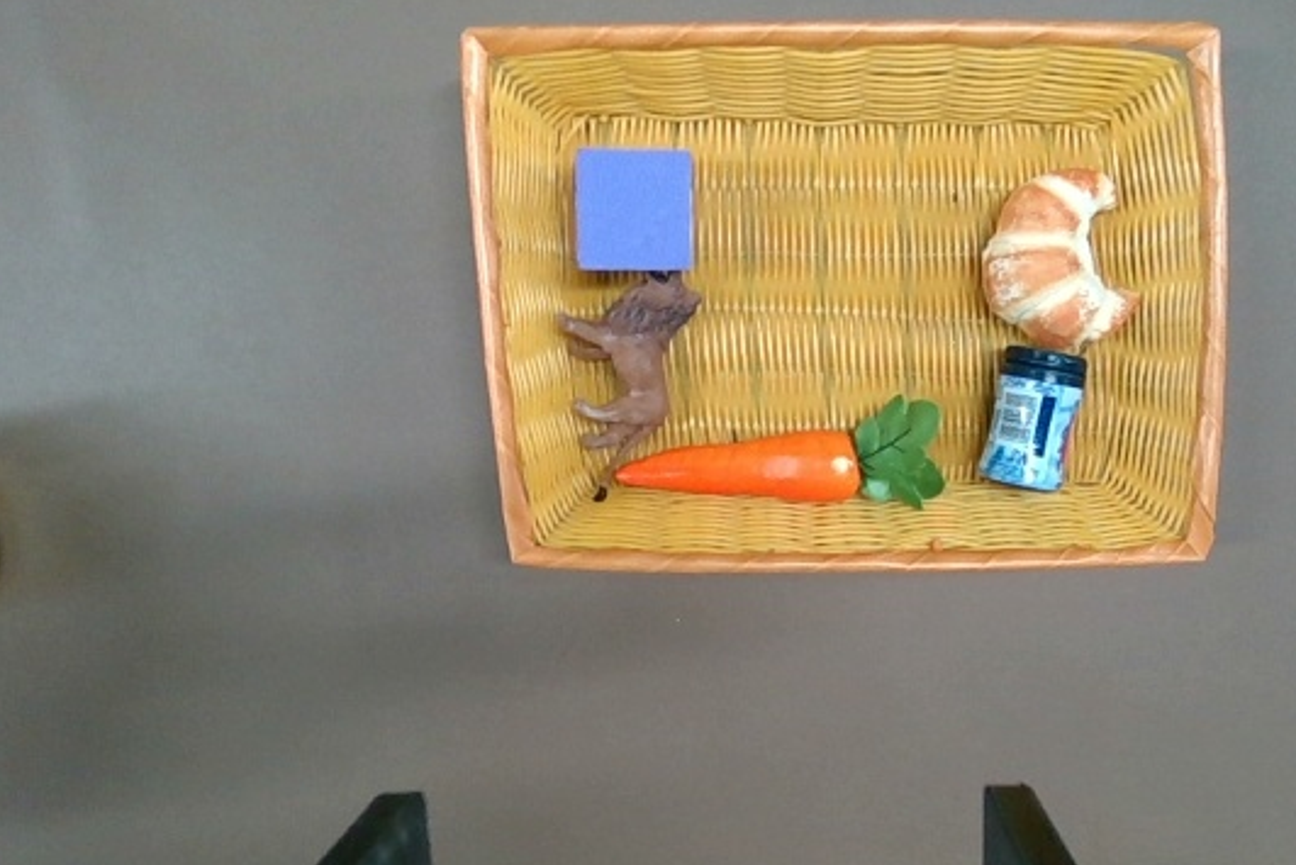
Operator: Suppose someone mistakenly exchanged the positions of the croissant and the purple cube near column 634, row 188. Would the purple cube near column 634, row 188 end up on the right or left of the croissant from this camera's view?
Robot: right
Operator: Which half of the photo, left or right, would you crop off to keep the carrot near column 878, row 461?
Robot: left
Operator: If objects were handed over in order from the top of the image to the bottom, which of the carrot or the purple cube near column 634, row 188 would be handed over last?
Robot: the carrot
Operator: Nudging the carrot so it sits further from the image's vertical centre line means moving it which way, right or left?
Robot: right
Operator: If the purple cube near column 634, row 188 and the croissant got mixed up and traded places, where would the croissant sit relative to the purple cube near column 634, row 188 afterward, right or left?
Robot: left
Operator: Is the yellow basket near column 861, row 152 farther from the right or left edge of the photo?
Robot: left
